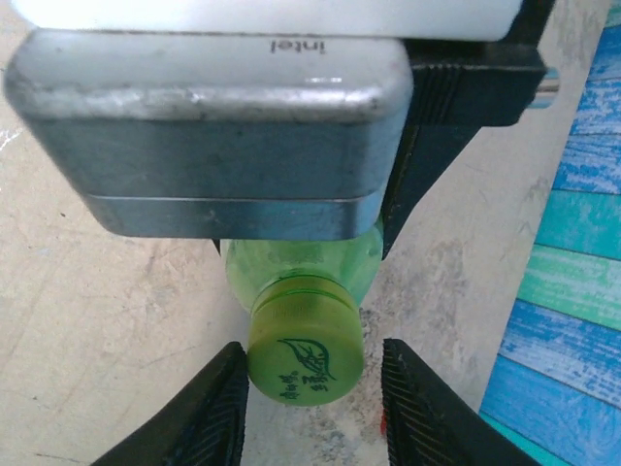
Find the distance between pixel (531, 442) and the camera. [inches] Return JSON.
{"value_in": 21.4}
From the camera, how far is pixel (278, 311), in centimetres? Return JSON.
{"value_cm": 9.2}
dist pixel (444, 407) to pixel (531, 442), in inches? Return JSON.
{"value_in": 24.9}
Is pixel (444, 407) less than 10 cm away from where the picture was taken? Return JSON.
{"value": true}
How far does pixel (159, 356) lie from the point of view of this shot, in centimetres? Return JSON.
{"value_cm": 30.4}
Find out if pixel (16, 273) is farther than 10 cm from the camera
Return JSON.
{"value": true}
